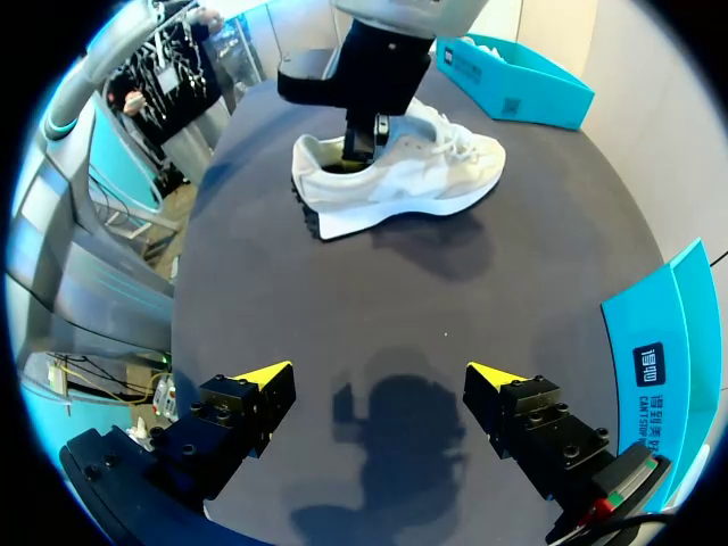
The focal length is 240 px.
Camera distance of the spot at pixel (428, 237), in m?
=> about 0.288 metres
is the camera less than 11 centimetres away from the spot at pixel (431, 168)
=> no
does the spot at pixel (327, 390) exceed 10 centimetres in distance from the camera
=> yes
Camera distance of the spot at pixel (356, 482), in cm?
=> about 19.2 centimetres
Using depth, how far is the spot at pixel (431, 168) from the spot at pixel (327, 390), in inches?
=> about 10.4 inches
